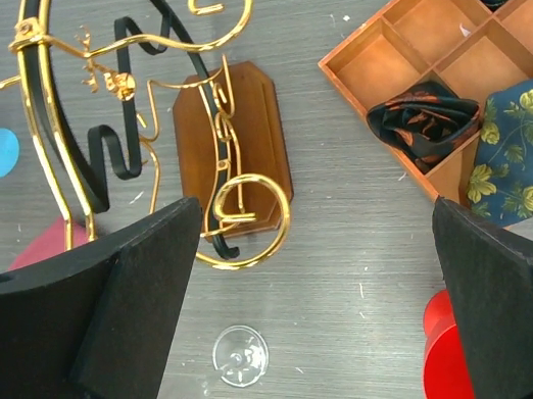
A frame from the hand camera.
How much approach distance remains between the fingertips and the compartmented wooden tray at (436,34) in m? Answer: about 0.333 m
What distance separates the red cup at (445,378) from the camera in m? Answer: about 0.287 m
Could you tell me how far to the left or right the compartmented wooden tray is from the fingers in m? Answer: 0.138 m right
